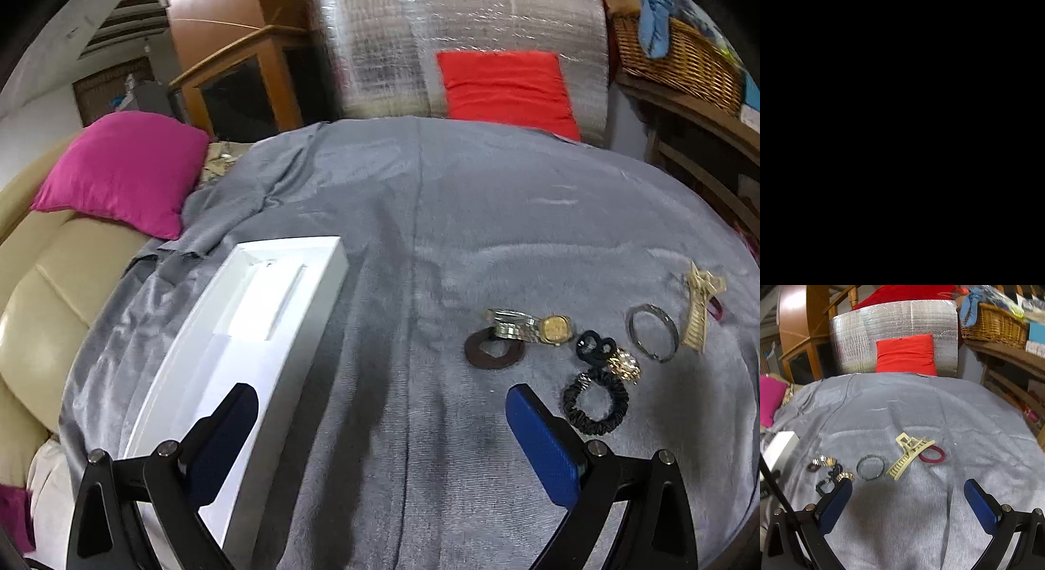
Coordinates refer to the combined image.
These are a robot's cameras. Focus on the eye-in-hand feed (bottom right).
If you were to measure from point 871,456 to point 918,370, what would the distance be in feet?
2.24

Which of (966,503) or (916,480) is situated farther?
(916,480)

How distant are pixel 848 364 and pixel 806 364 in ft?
1.27

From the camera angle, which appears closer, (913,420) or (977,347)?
(913,420)

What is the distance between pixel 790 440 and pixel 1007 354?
0.87 m

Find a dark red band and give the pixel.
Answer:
(933, 454)

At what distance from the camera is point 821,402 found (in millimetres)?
631

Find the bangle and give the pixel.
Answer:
(871, 467)

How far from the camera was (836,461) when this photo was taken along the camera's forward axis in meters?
0.29

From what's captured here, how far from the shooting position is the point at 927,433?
1.089 ft

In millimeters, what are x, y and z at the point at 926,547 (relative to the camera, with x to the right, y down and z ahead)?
(34, 174, 136)

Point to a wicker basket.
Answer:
(994, 326)

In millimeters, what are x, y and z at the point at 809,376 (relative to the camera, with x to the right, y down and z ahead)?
(-783, -444, 883)

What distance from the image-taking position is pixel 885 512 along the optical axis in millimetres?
190

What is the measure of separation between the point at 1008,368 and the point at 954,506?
101.1 centimetres

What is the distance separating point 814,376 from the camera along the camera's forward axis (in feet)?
2.87

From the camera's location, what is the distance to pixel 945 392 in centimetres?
49.6

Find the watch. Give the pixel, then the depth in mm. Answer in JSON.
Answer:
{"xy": [823, 461], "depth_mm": 289}

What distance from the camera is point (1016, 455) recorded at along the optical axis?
9.20 inches

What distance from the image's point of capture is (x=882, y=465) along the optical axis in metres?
0.27

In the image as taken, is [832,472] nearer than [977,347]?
Yes
